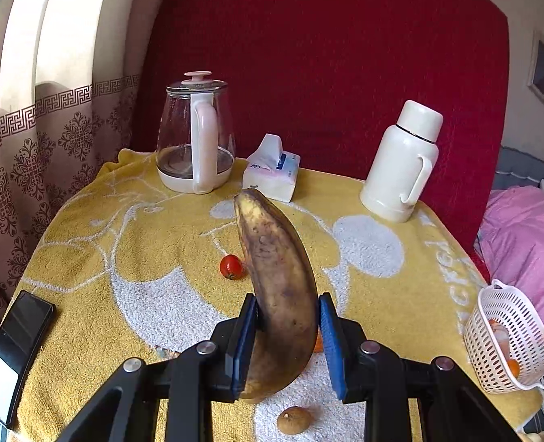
Report the depth value at the brown-spotted banana at pixel 277,293. Measure in centimeters. Roughly is fine. Spell it out. -> Eleven centimetres
Let me check the distance from the tissue pack at pixel 272,169 to the small tomato at pixel 230,266. Measure in centimeters. Roughly is fine. Spell it out. -> Twenty-two centimetres
Quick one: depth of the yellow towel-covered table at pixel 128,261? Measure in centimeters. Roughly is fine. Spell it out. -> Twenty-eight centimetres
Measure how far the spot at 176,59 and the kiwi at pixel 294,419 are from each other. Measure in centimeters. Roughly is fine. Spell it out. -> One hundred fifteen centimetres
Taking the kiwi at pixel 294,419 as the closer one, how much farther is the white thermos at pixel 405,163? Measure in centimeters. Roughly is fine. Spell it out. -> Twenty-six centimetres
How far into the scene is the spot at 176,59, counting from the camera? Measure in centimeters. Roughly is fine. Spell it out. -> Eighty-two centimetres
